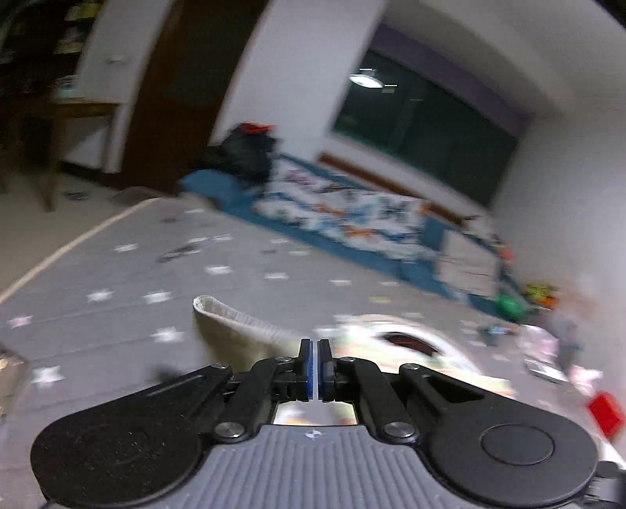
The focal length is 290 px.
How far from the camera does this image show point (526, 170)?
2.317 m

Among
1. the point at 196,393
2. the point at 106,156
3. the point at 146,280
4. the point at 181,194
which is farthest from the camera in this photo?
the point at 106,156

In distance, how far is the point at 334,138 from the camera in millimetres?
2389

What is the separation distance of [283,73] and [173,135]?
95.9 centimetres

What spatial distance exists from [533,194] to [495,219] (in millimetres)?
584

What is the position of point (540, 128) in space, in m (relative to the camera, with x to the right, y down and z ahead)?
(2.418, -1.581, 2.111)

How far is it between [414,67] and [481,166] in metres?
1.281

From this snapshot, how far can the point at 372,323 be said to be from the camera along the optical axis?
47.4cm

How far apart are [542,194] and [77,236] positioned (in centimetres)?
371.9

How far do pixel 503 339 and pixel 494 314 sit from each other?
4.551 feet

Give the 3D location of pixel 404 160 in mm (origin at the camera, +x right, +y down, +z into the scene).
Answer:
(892, -1155, 2655)

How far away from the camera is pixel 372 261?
5.807ft

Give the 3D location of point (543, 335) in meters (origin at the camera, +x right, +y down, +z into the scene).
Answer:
(0.649, 0.168, 0.626)

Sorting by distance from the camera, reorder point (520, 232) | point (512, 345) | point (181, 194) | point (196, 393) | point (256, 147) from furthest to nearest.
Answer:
point (520, 232) → point (256, 147) → point (181, 194) → point (512, 345) → point (196, 393)

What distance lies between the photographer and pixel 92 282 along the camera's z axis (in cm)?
28.9

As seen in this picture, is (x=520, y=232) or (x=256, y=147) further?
(x=520, y=232)

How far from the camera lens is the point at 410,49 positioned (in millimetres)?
2081

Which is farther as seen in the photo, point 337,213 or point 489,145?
point 489,145

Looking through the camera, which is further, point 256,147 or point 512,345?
point 256,147

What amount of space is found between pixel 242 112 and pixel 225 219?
5.405ft

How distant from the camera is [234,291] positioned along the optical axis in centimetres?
40.4

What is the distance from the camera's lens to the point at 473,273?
81.62 inches

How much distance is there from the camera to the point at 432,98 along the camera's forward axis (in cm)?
233.7
